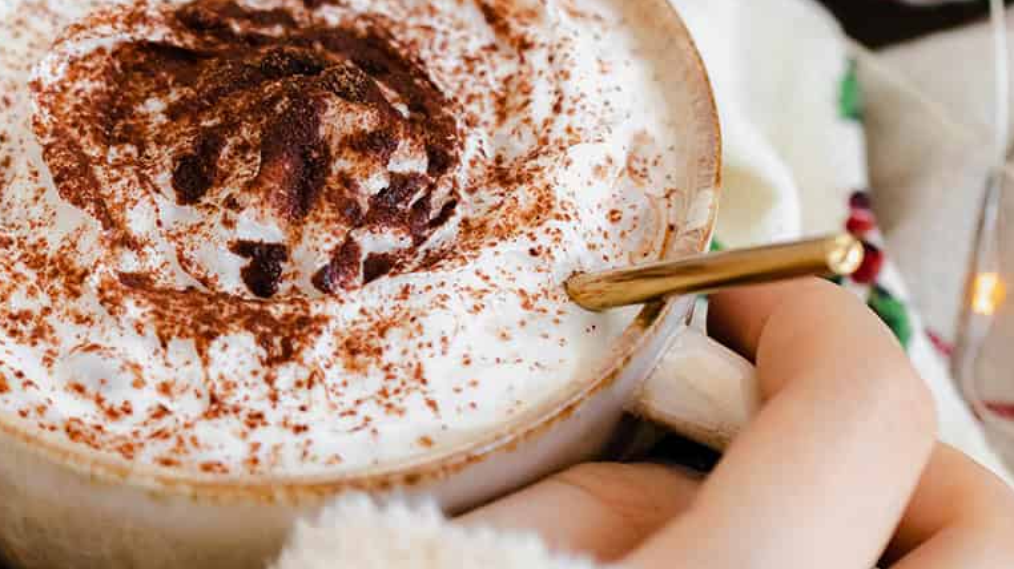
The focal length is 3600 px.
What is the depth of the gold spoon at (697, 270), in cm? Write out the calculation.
Opposite edges: (565, 294), (863, 253)
Physical size across the line of sight ~ 3.4 cm
Apparent size = sqrt((863 - 565)**2 + (294 - 253)**2) = 301 px
Depth = focal length * physical size / apparent size = 3600 * 3.4 / 301 = 40.7 cm
